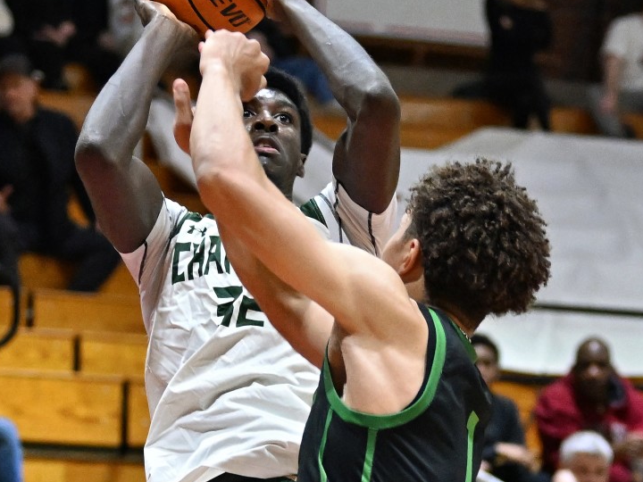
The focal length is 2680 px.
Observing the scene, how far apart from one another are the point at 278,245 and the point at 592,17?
16.5 metres

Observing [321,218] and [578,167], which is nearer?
[321,218]

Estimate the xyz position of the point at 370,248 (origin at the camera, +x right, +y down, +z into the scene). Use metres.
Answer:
(0.11, 0.02, 5.80)

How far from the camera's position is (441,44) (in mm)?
19752

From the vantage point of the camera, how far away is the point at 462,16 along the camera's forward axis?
19834 millimetres

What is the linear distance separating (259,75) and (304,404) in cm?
85

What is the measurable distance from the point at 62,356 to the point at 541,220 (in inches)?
359

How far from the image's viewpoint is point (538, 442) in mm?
13153

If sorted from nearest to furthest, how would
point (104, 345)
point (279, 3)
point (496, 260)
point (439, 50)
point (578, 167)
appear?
point (496, 260)
point (279, 3)
point (104, 345)
point (578, 167)
point (439, 50)

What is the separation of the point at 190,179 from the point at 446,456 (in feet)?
37.6

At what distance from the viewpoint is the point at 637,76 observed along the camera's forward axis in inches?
736

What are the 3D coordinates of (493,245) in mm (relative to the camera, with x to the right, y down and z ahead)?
(280, 7, 4367)

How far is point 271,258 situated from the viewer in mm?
4331

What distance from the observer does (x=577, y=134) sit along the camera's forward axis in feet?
60.2

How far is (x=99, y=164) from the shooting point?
5.37m

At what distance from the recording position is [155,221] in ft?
19.0

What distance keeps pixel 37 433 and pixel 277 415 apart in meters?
7.56

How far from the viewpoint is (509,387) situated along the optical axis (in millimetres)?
14083

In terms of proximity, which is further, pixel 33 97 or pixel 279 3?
pixel 33 97

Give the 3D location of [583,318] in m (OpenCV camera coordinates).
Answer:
(1.45, 0.43, 14.84)

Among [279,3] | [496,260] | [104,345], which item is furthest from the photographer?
[104,345]

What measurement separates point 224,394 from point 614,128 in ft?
41.9

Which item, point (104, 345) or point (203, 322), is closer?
point (203, 322)
